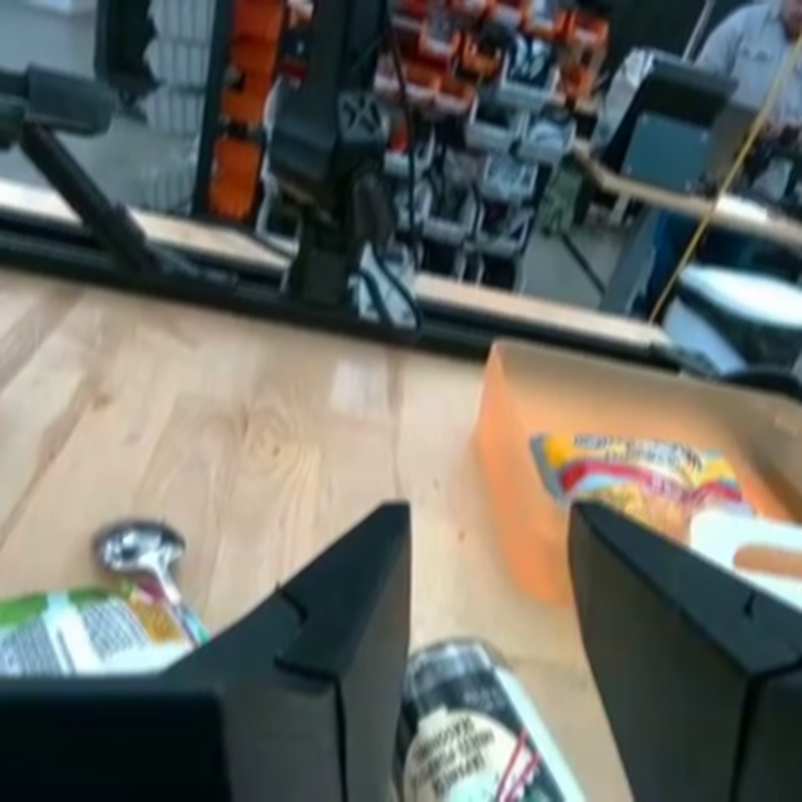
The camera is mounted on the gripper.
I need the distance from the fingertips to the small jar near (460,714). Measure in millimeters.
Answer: 159 mm.
